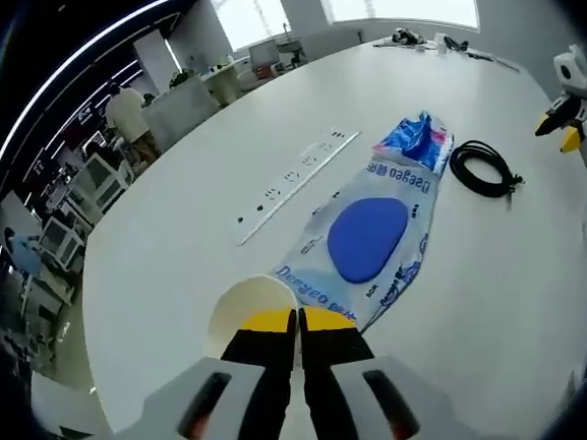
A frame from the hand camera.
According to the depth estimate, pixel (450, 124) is 0.300m from the camera.
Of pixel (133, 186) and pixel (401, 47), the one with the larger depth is pixel (401, 47).
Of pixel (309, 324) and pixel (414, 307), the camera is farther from pixel (414, 307).
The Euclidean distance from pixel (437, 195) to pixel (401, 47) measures 1.179m.
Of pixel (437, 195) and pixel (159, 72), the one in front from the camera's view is pixel (437, 195).
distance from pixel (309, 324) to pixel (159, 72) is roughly 5.842m
